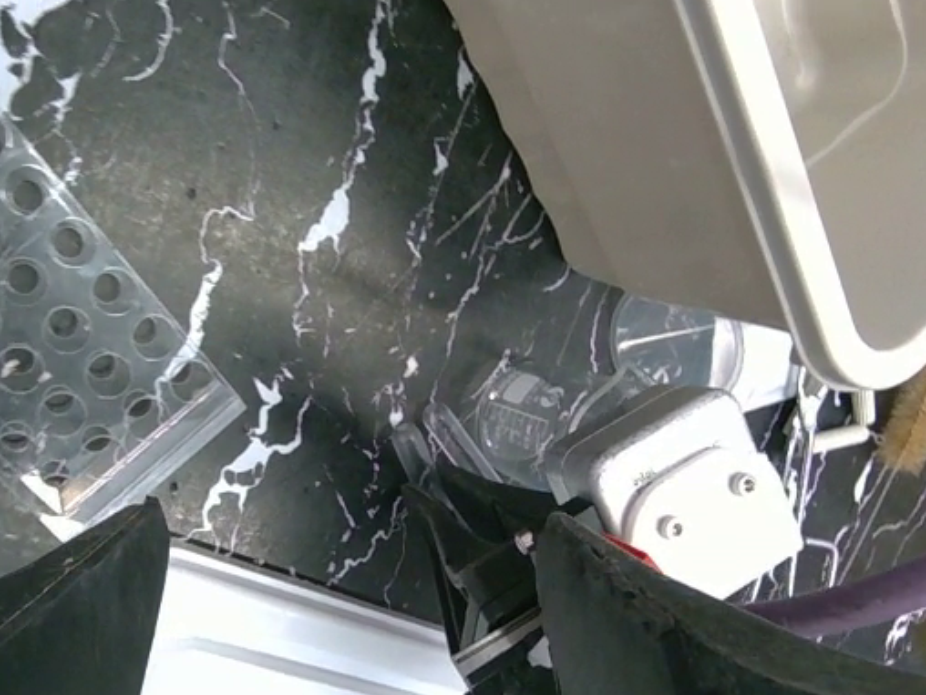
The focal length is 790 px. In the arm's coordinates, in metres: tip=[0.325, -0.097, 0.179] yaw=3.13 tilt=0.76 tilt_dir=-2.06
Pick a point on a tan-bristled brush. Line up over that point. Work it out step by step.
Tan-bristled brush: pixel (915, 420)
Going straight down, the gripper lands at: (177, 396)
Gap right in the image: about 0.412 m
Gap up in the image: about -0.037 m
Image right, in the arm's axes = (cos(yaw), sin(yaw)) = (cos(3.13), sin(3.13)) = (-1.000, 0.012)
Image up, in the arm's axes = (-sin(yaw), cos(yaw)) = (-0.012, -1.000)
Move = gap right * image right + gap up * image up = 0.412 * (-1.000, 0.012) + (-0.037) * (-0.012, -1.000) = (-0.412, 0.042) m
New position = tip + move = (0.325, -0.097) + (-0.412, 0.042) = (-0.087, -0.055) m
Distance to move = sqrt((-0.412)^2 + 0.042^2) = 0.414 m
Lined up before the move (within 0.02 m)? 0.414 >= 0.02, so no
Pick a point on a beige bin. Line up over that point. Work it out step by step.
Beige bin: pixel (846, 104)
Going straight down, the gripper lands at: (177, 396)
Gap right in the image: about 0.301 m
Gap up in the image: about 0.120 m
Image right, in the arm's axes = (cos(yaw), sin(yaw)) = (cos(3.13), sin(3.13)) = (-1.000, 0.012)
Image up, in the arm's axes = (-sin(yaw), cos(yaw)) = (-0.012, -1.000)
Move = gap right * image right + gap up * image up = 0.301 * (-1.000, 0.012) + 0.120 * (-0.012, -1.000) = (-0.302, -0.116) m
New position = tip + move = (0.325, -0.097) + (-0.302, -0.116) = (0.023, -0.213) m
Distance to move = sqrt((-0.302)^2 + (-0.116)^2) = 0.324 m
Lined up before the move (within 0.02 m)? 0.324 >= 0.02, so no
